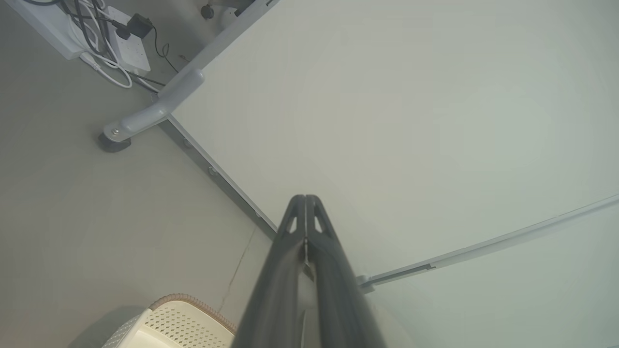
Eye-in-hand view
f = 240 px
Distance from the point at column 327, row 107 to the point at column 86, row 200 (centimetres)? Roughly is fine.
Looks like 59 centimetres.
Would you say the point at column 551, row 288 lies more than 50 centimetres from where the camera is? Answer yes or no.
yes
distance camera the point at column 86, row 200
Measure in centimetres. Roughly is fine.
It's about 47 centimetres away.
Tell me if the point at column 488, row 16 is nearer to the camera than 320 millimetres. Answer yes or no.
no
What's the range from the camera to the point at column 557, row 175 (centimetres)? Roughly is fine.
The camera is 66 centimetres from the point at column 557, row 175.
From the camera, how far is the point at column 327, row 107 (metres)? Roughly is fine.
It's about 0.62 metres away.
